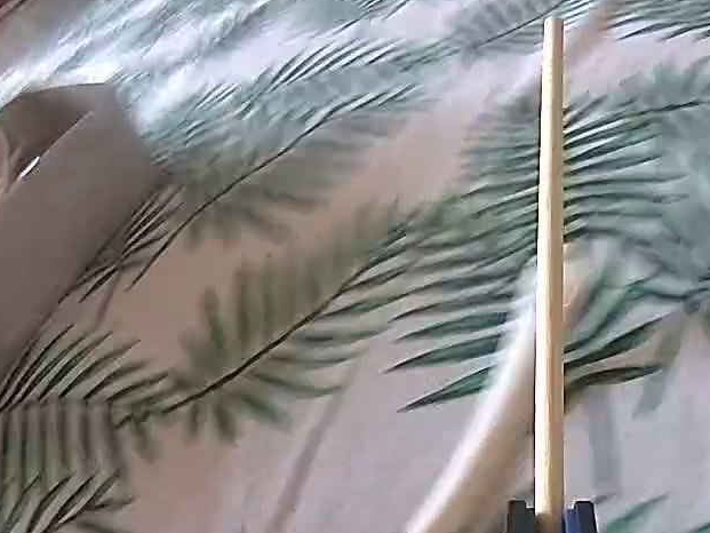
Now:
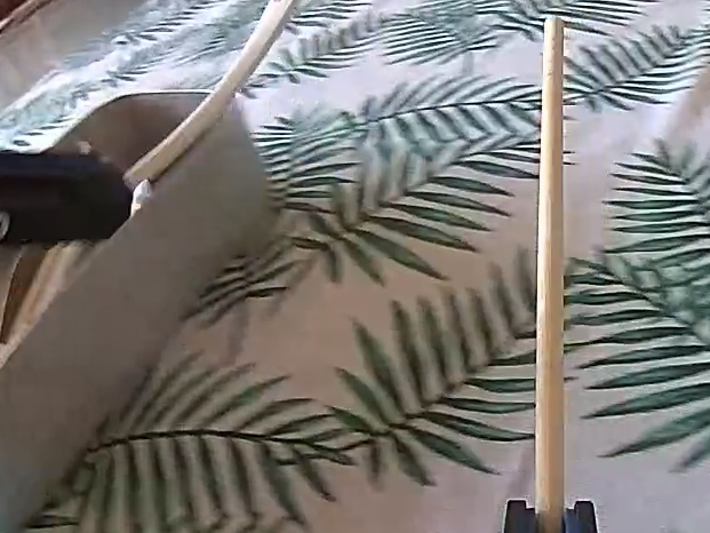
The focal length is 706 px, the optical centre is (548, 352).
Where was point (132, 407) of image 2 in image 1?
[14, 379]
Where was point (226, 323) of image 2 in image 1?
[98, 295]
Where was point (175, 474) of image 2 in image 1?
[37, 438]
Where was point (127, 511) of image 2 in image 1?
out of view
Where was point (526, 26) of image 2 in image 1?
out of view
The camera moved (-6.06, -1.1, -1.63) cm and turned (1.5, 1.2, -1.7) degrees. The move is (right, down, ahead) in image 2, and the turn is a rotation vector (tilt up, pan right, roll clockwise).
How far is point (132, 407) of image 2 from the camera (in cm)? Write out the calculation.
Same point in image 1: (14, 379)
Lens distortion: too large to triangulate
Estimated depth ~ 23.4 cm
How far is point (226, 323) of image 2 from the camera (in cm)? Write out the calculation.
Same point in image 1: (98, 295)
Lens distortion: too large to triangulate
Estimated depth ~ 25.7 cm
